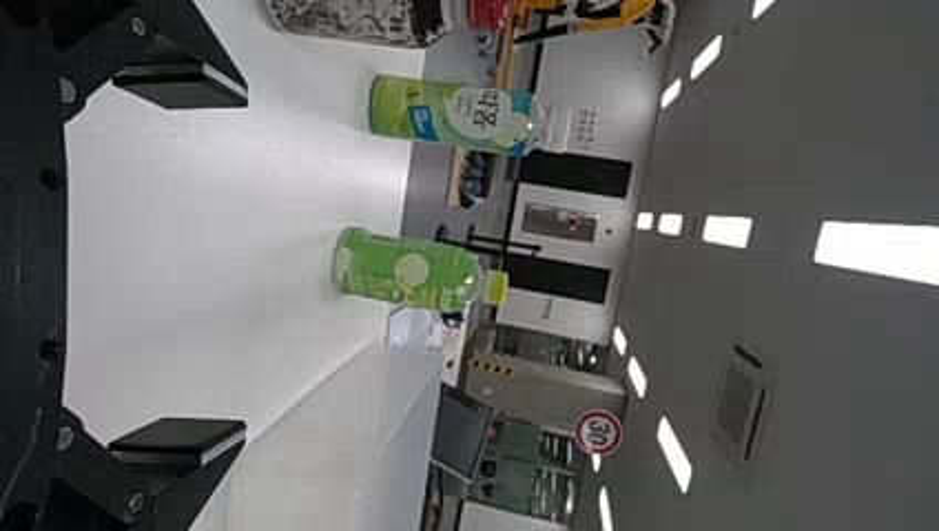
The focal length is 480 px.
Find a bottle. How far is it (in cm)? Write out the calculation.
Pixel: (494, 120)
Opposite edges: (456, 144), (463, 87)
Size in pixels = √((463 - 456)² + (144 - 87)²) = 57 px
Actual size ≈ 4.9 cm
Distance from the camera = focal length × actual size / size in pixels = 480 × 4.9 / 57 = 41.3 cm
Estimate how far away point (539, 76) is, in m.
9.257
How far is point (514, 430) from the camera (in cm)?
1035.5
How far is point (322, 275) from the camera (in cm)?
39.9
